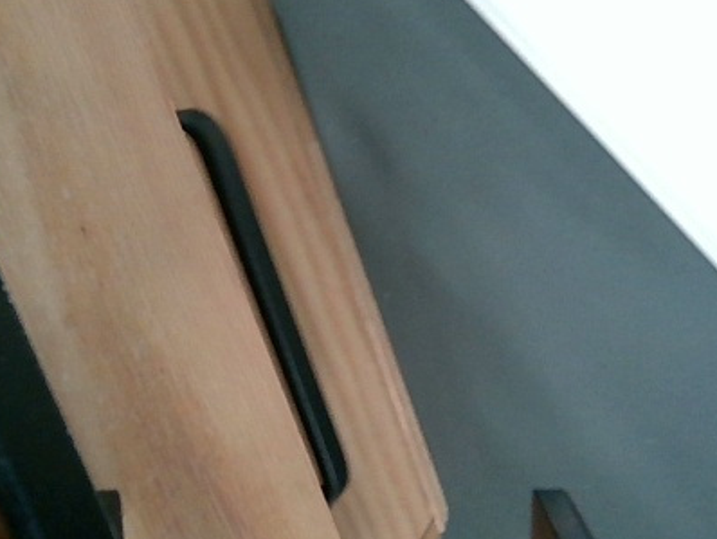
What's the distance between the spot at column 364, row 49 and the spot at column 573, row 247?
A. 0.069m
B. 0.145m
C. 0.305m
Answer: B.
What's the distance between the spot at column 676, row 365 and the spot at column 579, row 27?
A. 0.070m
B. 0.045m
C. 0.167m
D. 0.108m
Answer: C.
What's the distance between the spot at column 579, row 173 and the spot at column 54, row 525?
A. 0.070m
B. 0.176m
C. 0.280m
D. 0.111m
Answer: C.
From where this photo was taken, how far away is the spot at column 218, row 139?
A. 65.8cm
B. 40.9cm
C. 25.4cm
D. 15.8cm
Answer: C.
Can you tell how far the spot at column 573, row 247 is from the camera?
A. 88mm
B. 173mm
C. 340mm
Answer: C.
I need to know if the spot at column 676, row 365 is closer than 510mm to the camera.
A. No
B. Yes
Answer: B.
